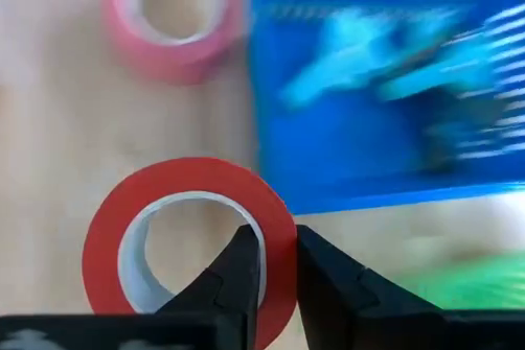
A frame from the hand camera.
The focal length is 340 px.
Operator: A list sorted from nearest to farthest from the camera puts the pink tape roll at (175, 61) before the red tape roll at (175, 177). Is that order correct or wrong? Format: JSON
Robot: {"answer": "wrong"}
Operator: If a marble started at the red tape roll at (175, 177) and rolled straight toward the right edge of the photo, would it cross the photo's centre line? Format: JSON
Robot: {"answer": "yes"}
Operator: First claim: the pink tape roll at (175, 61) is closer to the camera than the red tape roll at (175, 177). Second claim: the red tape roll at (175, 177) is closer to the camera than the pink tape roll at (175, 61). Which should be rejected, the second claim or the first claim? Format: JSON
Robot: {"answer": "the first claim"}
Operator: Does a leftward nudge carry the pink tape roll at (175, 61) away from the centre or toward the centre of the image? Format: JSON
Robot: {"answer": "away from the centre"}
